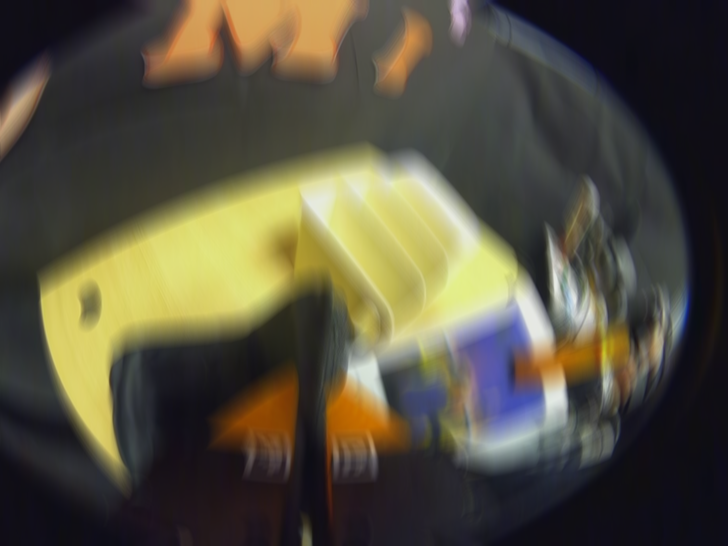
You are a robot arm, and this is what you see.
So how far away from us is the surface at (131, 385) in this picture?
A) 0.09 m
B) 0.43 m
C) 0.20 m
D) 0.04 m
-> C) 0.20 m
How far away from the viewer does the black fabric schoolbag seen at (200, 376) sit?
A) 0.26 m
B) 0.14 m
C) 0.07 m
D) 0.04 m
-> A) 0.26 m
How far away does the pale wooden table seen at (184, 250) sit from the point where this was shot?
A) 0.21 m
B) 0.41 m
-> B) 0.41 m
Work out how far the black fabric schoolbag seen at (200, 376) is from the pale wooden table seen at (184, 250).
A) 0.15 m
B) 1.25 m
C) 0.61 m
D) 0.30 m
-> D) 0.30 m
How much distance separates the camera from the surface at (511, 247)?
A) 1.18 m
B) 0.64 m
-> A) 1.18 m
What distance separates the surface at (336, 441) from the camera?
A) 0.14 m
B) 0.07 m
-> B) 0.07 m
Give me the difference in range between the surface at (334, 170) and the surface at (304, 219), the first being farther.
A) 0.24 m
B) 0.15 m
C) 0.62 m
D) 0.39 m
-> D) 0.39 m
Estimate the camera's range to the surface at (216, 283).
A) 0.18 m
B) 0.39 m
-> B) 0.39 m
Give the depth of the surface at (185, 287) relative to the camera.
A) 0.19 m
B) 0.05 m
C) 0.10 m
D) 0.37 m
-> D) 0.37 m
